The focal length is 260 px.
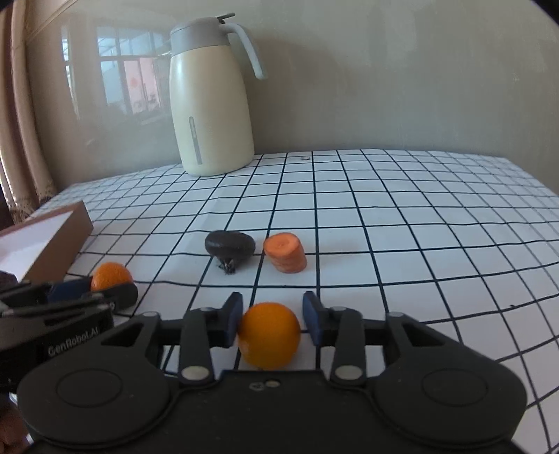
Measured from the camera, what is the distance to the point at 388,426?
3.9 centimetres

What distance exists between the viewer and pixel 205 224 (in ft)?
0.916

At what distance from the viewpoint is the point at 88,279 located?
172 mm

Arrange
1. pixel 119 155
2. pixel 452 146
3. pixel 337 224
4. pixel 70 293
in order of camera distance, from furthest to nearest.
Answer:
pixel 119 155, pixel 452 146, pixel 337 224, pixel 70 293

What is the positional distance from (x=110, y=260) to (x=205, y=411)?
25.7 centimetres

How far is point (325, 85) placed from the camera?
1.352 ft

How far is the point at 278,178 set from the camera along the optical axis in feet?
1.200

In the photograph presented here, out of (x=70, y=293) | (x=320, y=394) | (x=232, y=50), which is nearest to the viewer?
(x=320, y=394)

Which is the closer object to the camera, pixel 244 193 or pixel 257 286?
pixel 257 286

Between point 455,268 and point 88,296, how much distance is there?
0.876 feet

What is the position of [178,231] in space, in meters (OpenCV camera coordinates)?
(-0.106, -0.007, 0.275)

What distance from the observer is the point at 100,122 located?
484 mm

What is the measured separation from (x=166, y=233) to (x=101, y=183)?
1.260ft

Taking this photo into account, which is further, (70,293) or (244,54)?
(244,54)

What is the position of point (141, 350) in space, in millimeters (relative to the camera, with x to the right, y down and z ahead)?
(-38, 32, 63)

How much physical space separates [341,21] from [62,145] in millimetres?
753

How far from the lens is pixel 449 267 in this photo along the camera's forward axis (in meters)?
0.179

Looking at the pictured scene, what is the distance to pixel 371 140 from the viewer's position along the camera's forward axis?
0.457m

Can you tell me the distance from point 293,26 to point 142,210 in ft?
1.343

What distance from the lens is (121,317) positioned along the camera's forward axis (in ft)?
0.568

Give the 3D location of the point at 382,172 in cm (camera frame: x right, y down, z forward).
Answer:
(15.8, -9.6, 35.2)

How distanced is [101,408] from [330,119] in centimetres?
50.4

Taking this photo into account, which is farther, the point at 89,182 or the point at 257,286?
the point at 89,182
